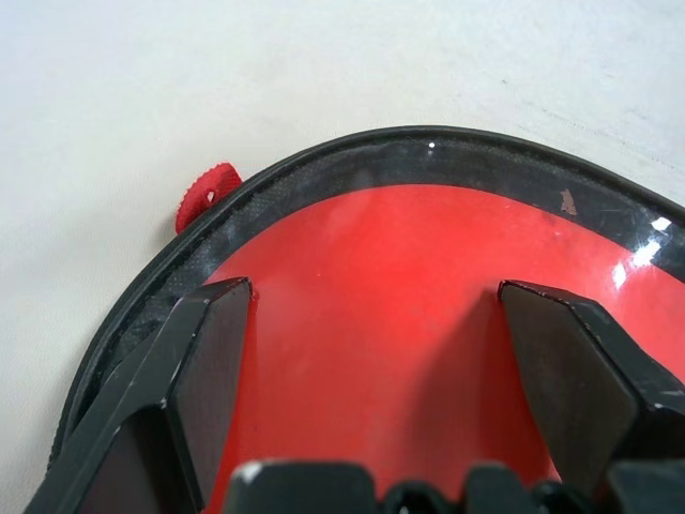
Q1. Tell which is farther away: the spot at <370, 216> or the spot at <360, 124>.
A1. The spot at <360, 124>, I'd say.

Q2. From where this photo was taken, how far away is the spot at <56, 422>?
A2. Roughly 8.9 centimeters.

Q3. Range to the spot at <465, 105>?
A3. The depth is 15.7 centimeters.

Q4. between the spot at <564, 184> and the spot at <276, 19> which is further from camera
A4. The spot at <276, 19>, by depth.

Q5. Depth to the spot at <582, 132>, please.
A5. The spot at <582, 132> sits about 15.4 centimeters away.

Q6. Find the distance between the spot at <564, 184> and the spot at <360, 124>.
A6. roughly 6.9 centimeters

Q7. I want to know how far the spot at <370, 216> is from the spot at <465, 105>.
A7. Close to 7.0 centimeters.

